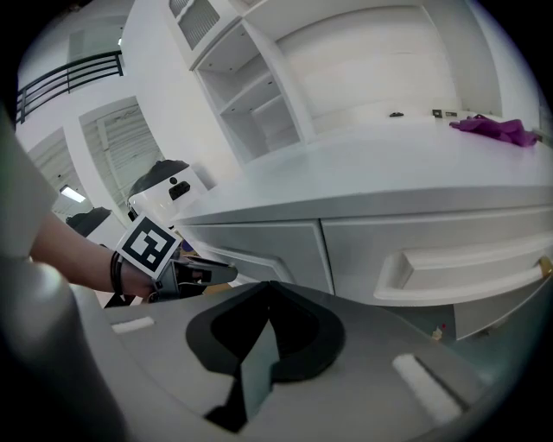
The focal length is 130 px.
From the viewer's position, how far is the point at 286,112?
510mm

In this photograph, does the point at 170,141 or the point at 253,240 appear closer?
the point at 253,240

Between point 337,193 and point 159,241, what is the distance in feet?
0.618

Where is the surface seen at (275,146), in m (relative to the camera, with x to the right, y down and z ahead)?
(0.001, -0.388, 0.644)

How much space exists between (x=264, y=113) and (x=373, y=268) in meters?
0.745

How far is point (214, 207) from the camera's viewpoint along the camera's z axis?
167 millimetres

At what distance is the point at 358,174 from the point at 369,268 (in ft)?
0.256

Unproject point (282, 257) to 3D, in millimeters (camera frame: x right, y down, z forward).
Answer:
(9, 43, 139)

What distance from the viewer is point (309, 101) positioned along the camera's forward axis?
1.433ft

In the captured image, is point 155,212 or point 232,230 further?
point 155,212

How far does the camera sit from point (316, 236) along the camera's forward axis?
95 millimetres

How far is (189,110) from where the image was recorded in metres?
0.679

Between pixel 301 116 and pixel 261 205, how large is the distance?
40.5cm

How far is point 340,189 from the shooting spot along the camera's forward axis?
0.242ft

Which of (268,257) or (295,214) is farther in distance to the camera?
(268,257)

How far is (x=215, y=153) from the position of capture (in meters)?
0.834

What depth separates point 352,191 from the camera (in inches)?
2.66

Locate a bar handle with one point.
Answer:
(546,267)
